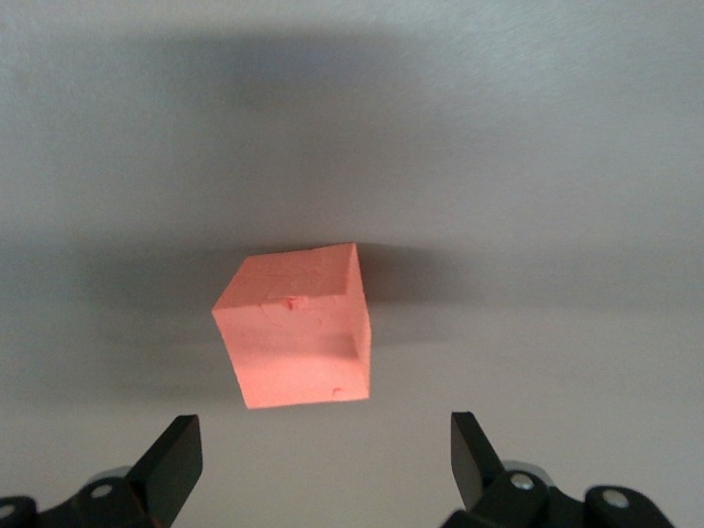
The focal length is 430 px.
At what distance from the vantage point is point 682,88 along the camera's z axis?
0.662ft

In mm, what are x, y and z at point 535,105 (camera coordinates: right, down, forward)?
(89, -79, 208)

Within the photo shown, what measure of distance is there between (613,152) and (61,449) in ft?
1.410

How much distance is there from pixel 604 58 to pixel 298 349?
0.654 ft

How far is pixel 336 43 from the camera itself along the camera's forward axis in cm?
20.0

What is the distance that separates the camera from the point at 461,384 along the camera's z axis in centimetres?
28.5

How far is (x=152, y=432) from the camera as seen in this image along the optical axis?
31.7 centimetres

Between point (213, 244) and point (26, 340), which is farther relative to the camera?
point (26, 340)

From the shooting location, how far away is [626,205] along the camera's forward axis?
0.227 meters

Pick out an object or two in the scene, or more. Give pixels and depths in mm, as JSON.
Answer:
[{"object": "orange block", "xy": [296, 328], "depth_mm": 199}]

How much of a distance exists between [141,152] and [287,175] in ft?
0.260

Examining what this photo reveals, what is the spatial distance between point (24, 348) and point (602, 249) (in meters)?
0.374

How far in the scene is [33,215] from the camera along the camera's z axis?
245 millimetres

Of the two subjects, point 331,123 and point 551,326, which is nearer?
point 331,123

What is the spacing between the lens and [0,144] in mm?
228

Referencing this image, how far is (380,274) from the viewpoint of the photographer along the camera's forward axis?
252 millimetres

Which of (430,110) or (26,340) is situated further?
(26,340)

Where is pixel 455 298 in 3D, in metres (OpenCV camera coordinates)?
(0.061, 0.020, 0.256)
